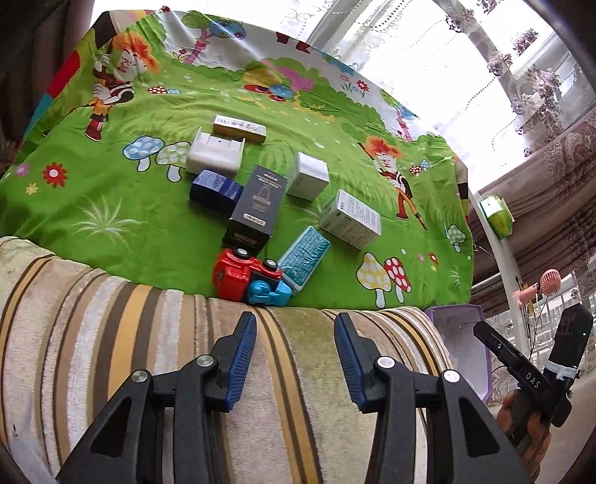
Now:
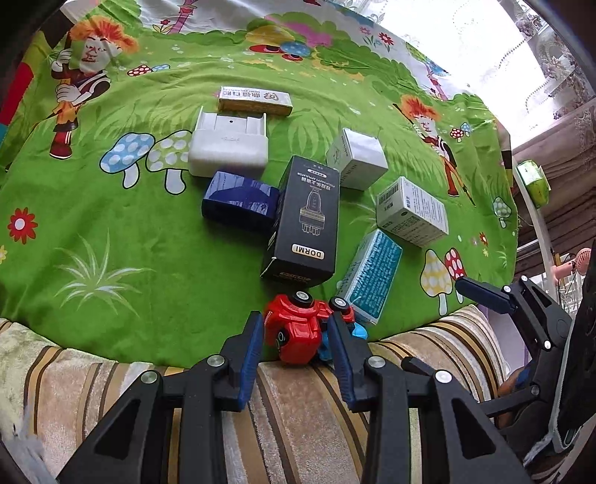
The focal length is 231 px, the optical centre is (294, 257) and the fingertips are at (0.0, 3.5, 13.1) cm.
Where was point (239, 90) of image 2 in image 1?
[229, 119]
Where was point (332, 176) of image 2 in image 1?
[281, 181]
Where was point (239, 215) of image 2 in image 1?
[214, 200]
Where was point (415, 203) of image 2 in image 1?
[349, 208]
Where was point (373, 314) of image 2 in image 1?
[297, 282]
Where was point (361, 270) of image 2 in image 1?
[291, 249]
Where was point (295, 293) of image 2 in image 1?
[237, 249]
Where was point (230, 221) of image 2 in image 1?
[208, 203]
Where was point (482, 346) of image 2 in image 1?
[423, 338]
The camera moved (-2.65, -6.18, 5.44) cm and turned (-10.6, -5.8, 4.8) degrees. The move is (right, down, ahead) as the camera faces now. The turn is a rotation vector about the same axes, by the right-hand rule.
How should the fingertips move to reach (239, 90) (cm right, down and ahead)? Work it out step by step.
Same point in image 1: (229, 119)
Lens distortion: too large to triangulate
Depth by eye ≈ 19.1 cm
Right of the camera ≈ -5.8 cm
Down from the camera ≈ -17.7 cm
Offset = (right, down, depth) - fingertips = (-5.8, -17.7, 19.1) - (0.0, 3.5, 13.1) = (-5.8, -21.2, 6.0) cm
Would closing now pinch that exact spot? no
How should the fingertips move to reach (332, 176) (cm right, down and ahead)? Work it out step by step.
Same point in image 1: (281, 181)
Lens distortion: small
Without the rotation = (281, 181) rotated by (10.6, 5.8, -4.8) degrees = (296, 131)
Shift in y = 131 - 176 = -45 px
Pixels from centre = 131 - 257 = -126 px
Depth = (focal length · move down - pixels from centre · move ahead) / shift = (231 · (-6.18) - (-126) · 5.44) / (-45) = (-1427.58 - (-685.44)) / (-45) = -742.14 / (-45) = 16.5 cm
Right of the camera ≈ 2.9 cm
Down from the camera ≈ -6.2 cm
Offset = (right, down, depth) - fingertips = (2.9, -6.2, 16.5) - (0.0, 3.5, 13.1) = (2.9, -9.7, 3.4) cm
Would closing now pinch that exact spot? no
